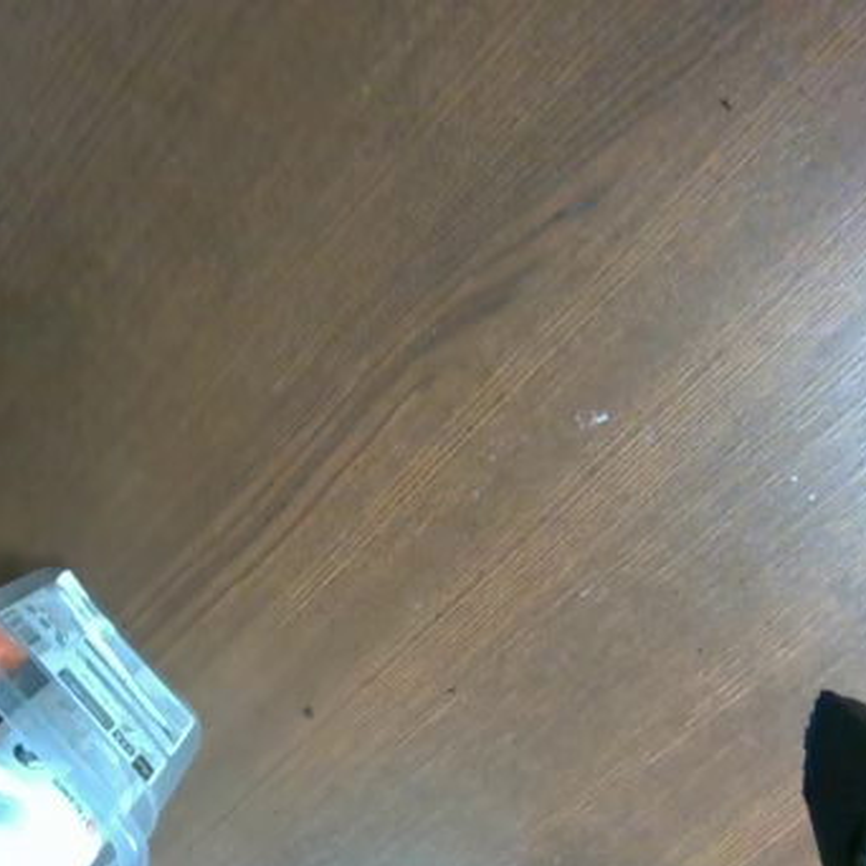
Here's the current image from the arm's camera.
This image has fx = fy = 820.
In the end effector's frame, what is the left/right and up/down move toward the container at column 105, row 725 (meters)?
left by 0.100, then down by 0.169
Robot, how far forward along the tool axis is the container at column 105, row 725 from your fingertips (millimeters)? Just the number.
186
